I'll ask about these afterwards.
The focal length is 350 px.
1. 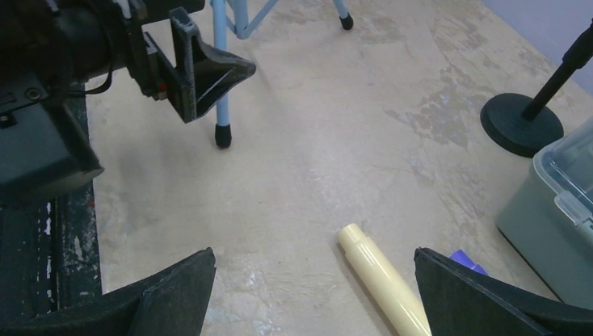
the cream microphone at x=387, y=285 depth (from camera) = 0.306 m
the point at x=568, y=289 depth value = 0.306 m
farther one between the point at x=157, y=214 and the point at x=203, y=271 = the point at x=157, y=214
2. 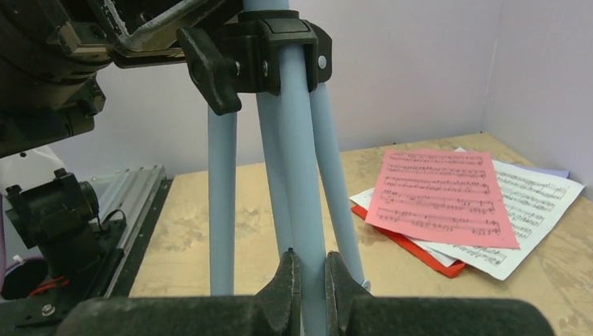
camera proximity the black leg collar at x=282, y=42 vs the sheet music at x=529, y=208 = the black leg collar
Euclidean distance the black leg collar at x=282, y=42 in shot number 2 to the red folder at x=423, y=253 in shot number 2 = 0.421 m
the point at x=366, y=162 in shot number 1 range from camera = 0.421 m
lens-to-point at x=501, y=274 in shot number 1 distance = 0.343 m
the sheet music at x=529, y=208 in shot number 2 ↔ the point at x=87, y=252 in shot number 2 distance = 0.652 m
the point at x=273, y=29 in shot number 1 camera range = 0.569 m
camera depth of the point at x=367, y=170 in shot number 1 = 0.413 m
